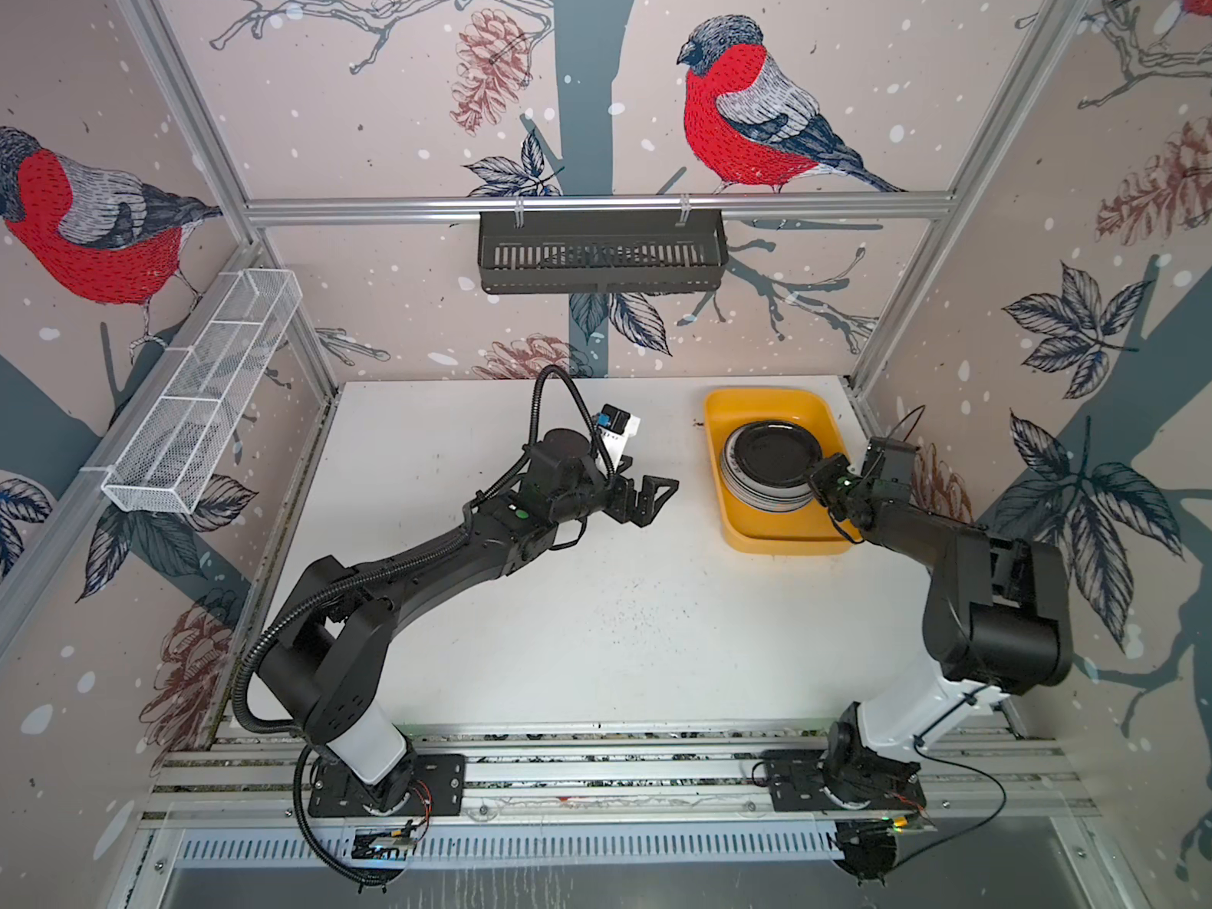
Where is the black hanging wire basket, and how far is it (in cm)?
(641, 255), 106.8 cm
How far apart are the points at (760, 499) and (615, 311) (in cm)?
46.9
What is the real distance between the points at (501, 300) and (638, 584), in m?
0.607
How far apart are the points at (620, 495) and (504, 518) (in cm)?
16.5
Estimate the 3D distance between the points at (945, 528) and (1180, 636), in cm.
34.1
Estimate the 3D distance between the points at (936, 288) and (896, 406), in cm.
24.2
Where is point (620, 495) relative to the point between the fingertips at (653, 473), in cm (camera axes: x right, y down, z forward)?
-5.7, 2.2, -8.6
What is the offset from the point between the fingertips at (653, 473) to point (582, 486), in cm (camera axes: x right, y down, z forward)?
-10.6, 0.9, -10.0
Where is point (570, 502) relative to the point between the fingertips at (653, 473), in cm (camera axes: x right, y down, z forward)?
-12.2, 2.6, -11.7
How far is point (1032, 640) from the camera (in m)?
0.475
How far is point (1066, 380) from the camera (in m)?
0.730
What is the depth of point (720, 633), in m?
0.885
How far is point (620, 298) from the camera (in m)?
1.125
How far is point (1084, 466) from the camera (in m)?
0.710
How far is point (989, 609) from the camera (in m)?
0.488
